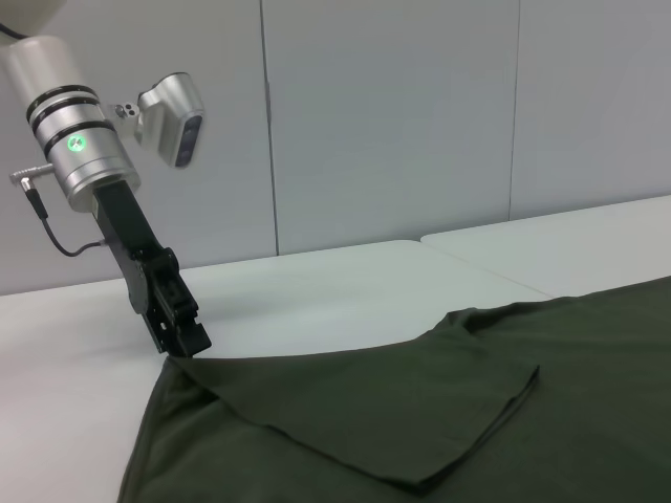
z offset the spot at 580,55 from the spot at 132,432: 54.7cm
nearer to lens (the spot at 111,192 / the spot at 339,477): the spot at 339,477
est. distance the spot at 113,362 to the spot at 132,432: 12.9cm
direct distance the spot at 498,17–the spot at 111,192: 64.7cm
more distant: the spot at 498,17 or the spot at 113,362: the spot at 498,17
the spot at 442,347 depth from viewpoint: 56.2cm
